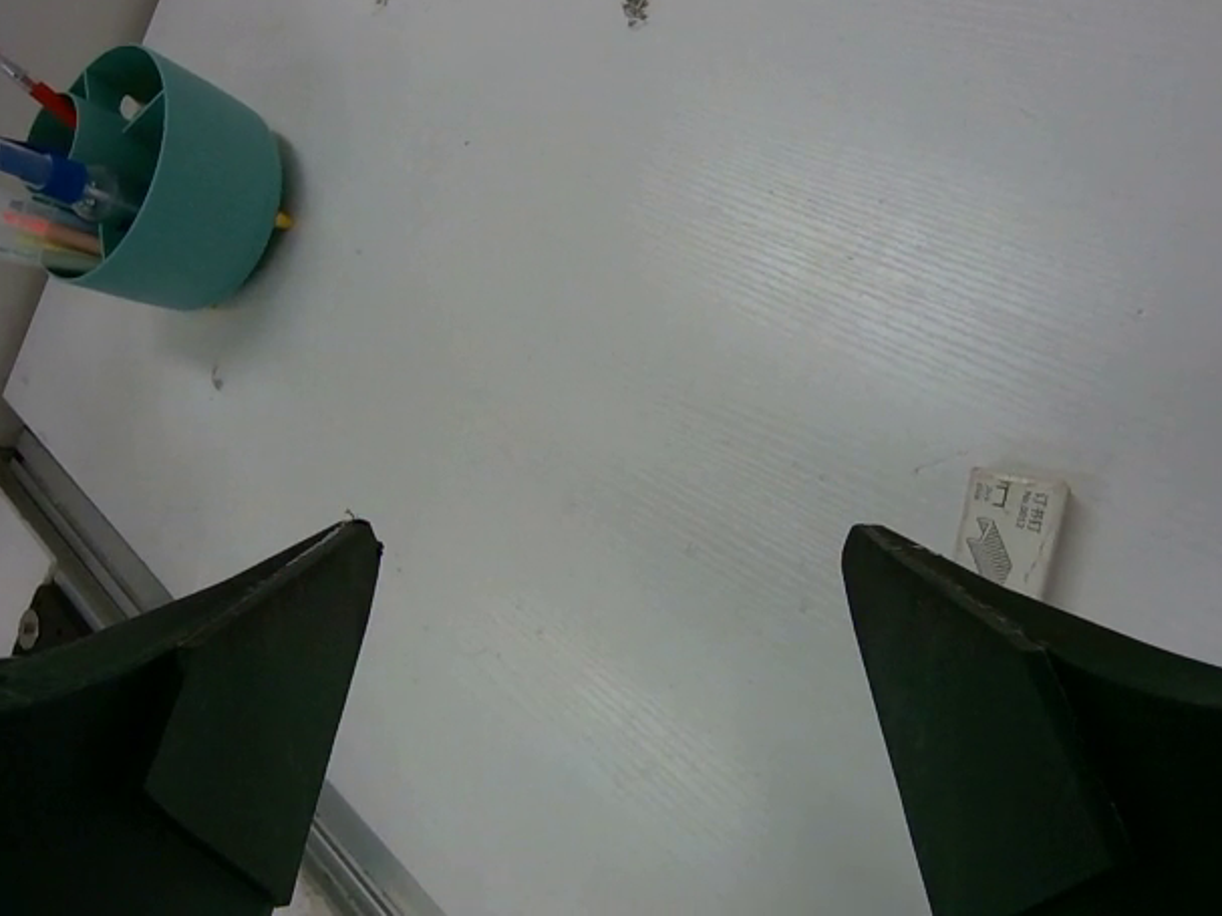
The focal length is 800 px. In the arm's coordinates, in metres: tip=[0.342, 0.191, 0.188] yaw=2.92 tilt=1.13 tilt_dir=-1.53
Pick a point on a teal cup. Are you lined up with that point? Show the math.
Teal cup: at (194, 149)
Spot straight below the gripper: (845, 566)
Offset right in the image ≈ -0.328 m
Offset up in the image ≈ 0.237 m
Image right, in the arm's axes = (cos(yaw), sin(yaw)) = (cos(2.92), sin(2.92)) = (-0.976, 0.220)
Image up, in the arm's axes = (-sin(yaw), cos(yaw)) = (-0.220, -0.976)
Move = offset right × image right + offset up × image up = -0.328 × (-0.976, 0.220) + 0.237 × (-0.220, -0.976) = (0.268, -0.303) m
New position = tip + move = (0.342, 0.191) + (0.268, -0.303) = (0.610, -0.112) m
Distance to move = √(0.268² + (-0.303)²) = 0.405 m
Lined up (within 0.02 m)? 0.405 ≥ 0.02, so no
